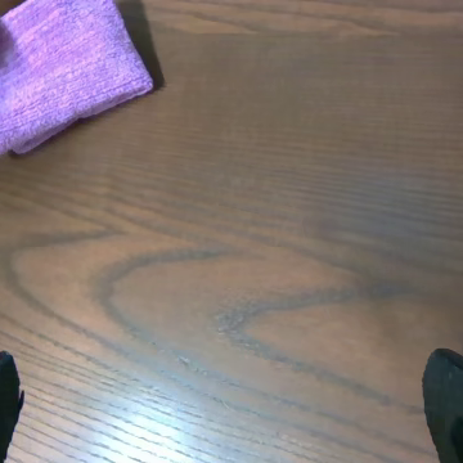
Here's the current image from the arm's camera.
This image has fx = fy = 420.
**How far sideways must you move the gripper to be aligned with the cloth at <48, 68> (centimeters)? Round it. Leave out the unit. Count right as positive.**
-13

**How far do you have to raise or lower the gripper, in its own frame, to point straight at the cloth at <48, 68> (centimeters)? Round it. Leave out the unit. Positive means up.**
5

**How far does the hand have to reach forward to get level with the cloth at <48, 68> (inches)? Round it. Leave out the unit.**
11

